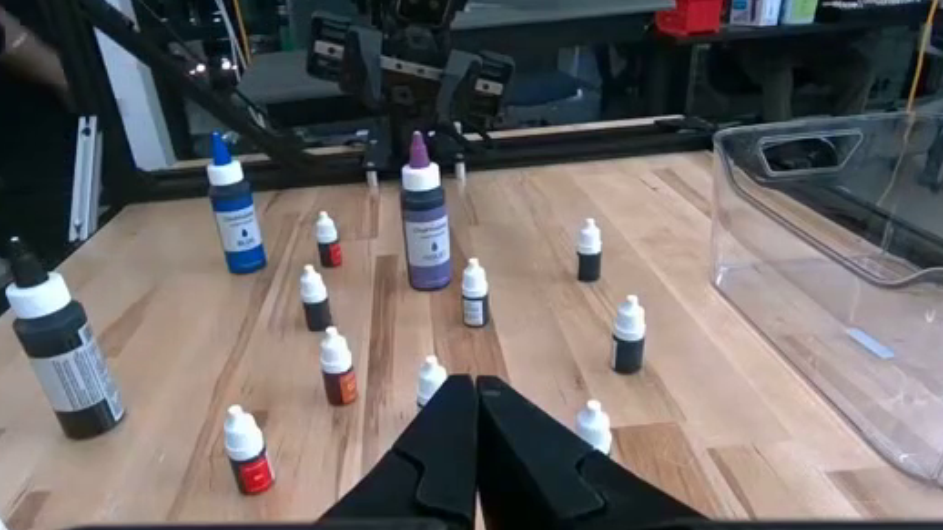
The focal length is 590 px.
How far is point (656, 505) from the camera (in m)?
0.060
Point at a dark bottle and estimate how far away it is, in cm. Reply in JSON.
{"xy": [51, 325], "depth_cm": 31.2}
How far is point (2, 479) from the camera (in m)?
0.317
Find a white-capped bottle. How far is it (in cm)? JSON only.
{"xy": [476, 286], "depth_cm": 40.1}
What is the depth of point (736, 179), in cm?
40.3
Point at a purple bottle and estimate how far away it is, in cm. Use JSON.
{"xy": [423, 195], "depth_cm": 43.3}
